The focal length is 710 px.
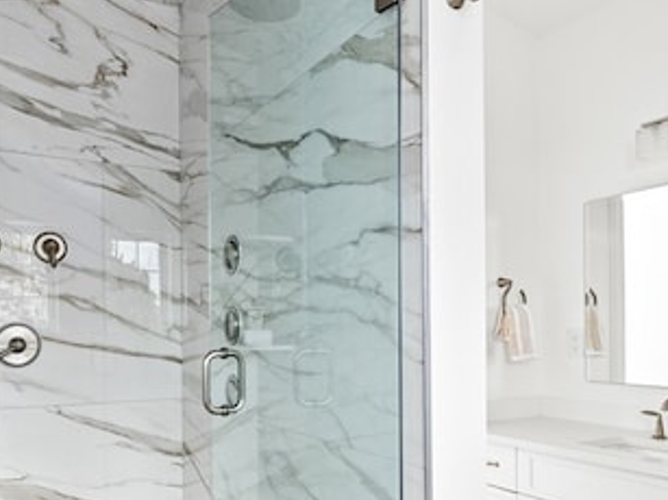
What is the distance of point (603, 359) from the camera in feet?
9.99

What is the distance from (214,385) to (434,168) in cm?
108

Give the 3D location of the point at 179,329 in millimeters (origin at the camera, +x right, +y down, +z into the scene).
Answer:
(-604, 315, 2736)

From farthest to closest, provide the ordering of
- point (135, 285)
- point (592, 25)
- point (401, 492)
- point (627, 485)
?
point (592, 25) → point (135, 285) → point (627, 485) → point (401, 492)

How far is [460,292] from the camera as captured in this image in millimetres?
1552

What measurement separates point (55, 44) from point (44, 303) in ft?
3.09

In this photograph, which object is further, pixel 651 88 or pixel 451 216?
pixel 651 88

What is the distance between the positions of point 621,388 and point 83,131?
7.80ft

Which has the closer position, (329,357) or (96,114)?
(329,357)

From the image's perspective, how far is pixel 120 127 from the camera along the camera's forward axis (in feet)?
8.93

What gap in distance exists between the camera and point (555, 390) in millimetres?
3250

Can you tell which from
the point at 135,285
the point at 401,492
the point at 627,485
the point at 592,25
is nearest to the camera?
the point at 401,492

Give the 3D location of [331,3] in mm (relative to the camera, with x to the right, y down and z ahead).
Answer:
(-8, -582, 1777)

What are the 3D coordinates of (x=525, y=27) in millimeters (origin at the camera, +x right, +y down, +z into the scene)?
(885, -1021, 3485)

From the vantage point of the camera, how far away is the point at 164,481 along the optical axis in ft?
8.73

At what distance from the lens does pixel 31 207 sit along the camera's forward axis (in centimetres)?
251

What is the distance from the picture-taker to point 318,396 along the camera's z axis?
171cm

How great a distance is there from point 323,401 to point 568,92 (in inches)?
88.1

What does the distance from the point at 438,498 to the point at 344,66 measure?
1002mm

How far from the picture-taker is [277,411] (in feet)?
6.10

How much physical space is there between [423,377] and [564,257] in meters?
2.00

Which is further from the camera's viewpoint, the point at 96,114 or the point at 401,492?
the point at 96,114

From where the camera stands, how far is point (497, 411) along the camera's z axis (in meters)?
3.19
